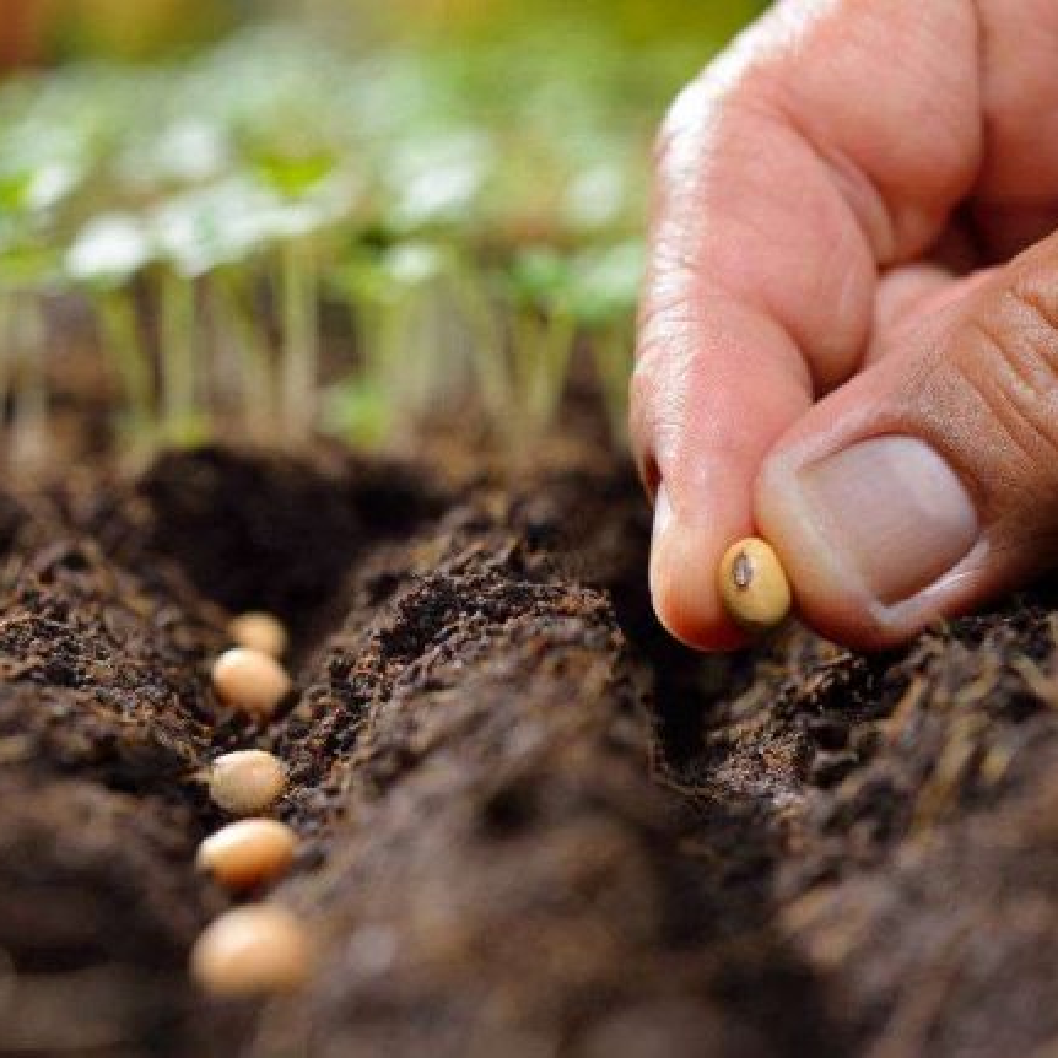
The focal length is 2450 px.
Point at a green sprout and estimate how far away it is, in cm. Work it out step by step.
Pixel: (116, 308)
Opposite edges: (101, 214), (143, 445)
Size in the image = √((143 − 101)² + (445 − 214)²) = 235 px
Real size ≈ 3.7 cm
Distance = focal length × real size / size in the image = 2450 × 3.7 / 235 = 38.6 cm
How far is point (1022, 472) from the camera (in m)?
0.267
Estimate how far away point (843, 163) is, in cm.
33.3
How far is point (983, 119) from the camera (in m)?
0.337
